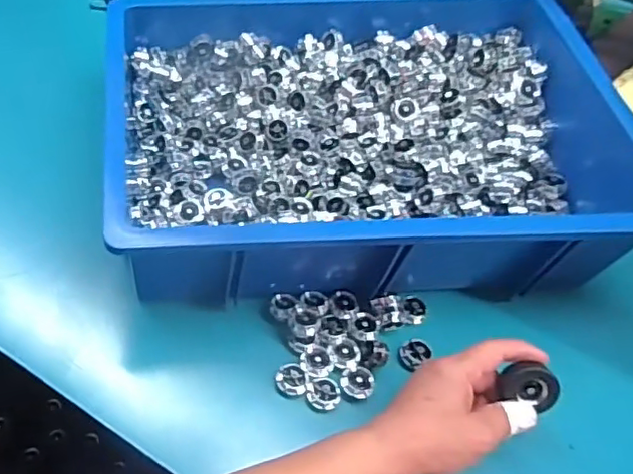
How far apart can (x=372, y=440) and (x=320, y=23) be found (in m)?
0.433

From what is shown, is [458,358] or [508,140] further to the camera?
[508,140]

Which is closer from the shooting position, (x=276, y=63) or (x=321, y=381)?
(x=321, y=381)

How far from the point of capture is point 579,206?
62.4cm

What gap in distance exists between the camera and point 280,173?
0.568 m

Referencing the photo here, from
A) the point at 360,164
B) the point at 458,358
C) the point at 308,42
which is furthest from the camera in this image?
the point at 308,42

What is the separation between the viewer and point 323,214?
0.556 metres

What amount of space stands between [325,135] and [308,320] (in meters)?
0.189

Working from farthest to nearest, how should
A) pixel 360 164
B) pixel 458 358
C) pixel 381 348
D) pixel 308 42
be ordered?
pixel 308 42 → pixel 360 164 → pixel 381 348 → pixel 458 358

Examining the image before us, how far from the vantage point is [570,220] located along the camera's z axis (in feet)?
1.652

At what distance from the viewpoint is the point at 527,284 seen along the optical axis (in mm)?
552

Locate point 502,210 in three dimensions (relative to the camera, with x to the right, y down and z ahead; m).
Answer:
(0.164, -0.023, 0.610)

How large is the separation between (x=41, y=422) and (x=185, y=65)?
17.01 inches

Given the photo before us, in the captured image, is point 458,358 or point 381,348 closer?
point 458,358

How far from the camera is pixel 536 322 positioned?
0.610 metres

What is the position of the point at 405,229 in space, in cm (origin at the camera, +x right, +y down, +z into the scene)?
(6.4, -0.5, 49.0)

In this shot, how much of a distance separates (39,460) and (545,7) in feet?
2.343

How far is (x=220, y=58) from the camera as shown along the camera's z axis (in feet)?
1.988

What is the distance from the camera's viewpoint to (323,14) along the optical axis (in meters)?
0.649

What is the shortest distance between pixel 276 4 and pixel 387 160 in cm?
20.7

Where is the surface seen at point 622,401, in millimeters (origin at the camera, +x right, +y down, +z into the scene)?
(264, 150, 609)

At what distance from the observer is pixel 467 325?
581mm

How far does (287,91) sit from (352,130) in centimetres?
7.5
